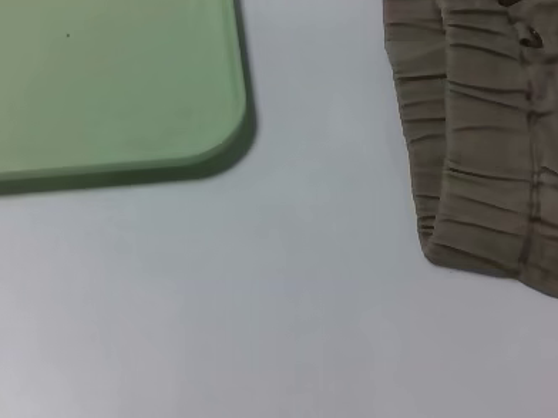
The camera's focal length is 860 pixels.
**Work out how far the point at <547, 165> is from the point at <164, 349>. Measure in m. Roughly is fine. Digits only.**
0.20

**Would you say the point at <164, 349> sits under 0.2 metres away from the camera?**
No.

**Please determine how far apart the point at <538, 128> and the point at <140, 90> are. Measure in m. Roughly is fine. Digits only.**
0.19

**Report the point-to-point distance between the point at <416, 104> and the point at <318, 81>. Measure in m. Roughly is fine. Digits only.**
0.05

